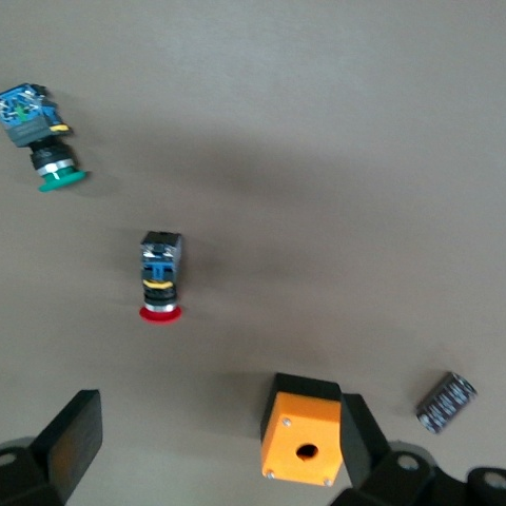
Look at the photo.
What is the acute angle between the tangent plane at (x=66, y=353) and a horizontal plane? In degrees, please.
roughly 0 degrees

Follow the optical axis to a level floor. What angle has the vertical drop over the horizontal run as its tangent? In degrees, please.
roughly 69 degrees

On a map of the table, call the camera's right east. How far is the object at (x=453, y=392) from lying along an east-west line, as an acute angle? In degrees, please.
roughly 53 degrees

